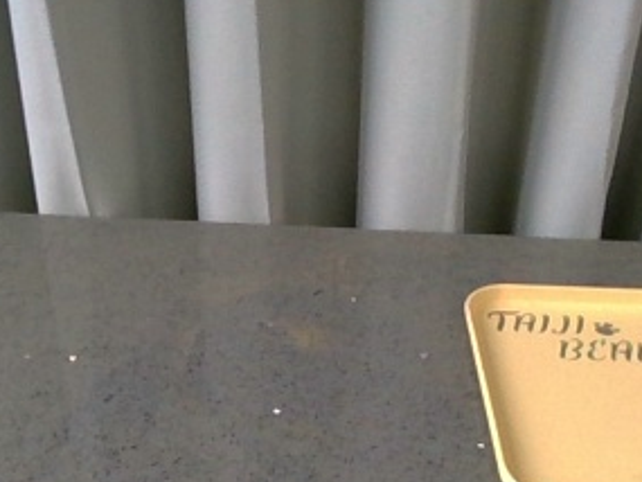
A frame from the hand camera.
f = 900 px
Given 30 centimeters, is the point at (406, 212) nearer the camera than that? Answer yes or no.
no
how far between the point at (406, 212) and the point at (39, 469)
36.0 centimeters
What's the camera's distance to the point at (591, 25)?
63.9 centimeters
